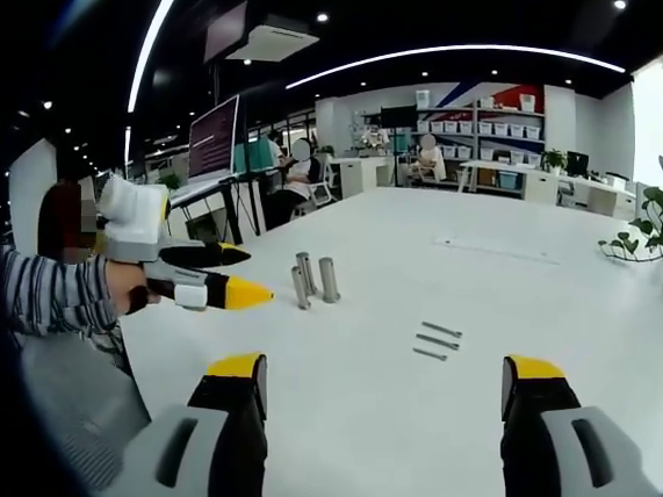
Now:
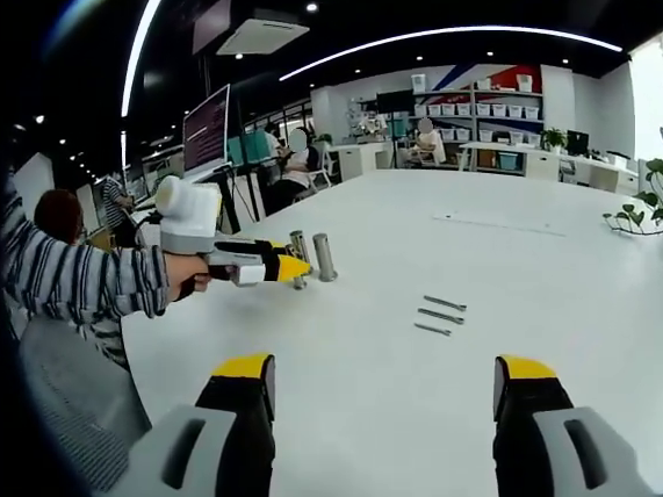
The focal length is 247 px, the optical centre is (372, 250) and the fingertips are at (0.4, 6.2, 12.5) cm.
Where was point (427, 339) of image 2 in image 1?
[423, 363]
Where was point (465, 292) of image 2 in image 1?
[461, 317]
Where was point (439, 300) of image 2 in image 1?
[436, 326]
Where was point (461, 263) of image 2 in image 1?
[458, 289]
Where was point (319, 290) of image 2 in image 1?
[323, 311]
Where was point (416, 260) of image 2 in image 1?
[415, 285]
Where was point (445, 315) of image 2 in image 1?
[441, 341]
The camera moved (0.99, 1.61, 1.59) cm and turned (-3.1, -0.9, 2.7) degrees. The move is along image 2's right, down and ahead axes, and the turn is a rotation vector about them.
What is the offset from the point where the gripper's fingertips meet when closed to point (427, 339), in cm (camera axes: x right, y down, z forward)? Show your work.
Same point in image 1: (423, 363)
Lens distortion: small
Without the rotation = (423, 363) rotated by (3.1, 0.9, -2.7) degrees = (431, 345)
Parallax in y = 345 - 339 = 6 px, too small to triangulate
Depth ~ 22.5 cm
Right of the camera ~ 5.3 cm
Down from the camera ~ 8.7 cm
From the fingertips = (right, down, depth) - fingertips = (5.3, 8.7, 22.5) - (0.4, 6.2, 12.5) = (4.9, 2.5, 10.0) cm
If I closed now, would that point be between the fingertips? no
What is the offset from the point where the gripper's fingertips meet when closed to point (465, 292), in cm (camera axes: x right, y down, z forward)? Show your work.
Same point in image 1: (461, 317)
Lens distortion: small
Without the rotation = (461, 317) rotated by (3.1, 0.9, -2.7) degrees = (467, 299)
Parallax in y = 299 - 292 = 7 px, too small to triangulate
Depth ~ 28.2 cm
Right of the camera ~ 11.2 cm
Down from the camera ~ 5.0 cm
From the fingertips = (right, down, depth) - fingertips = (11.2, 5.0, 28.2) - (0.4, 6.2, 12.5) = (10.8, -1.2, 15.7) cm
If I closed now, would that point be between the fingertips? no
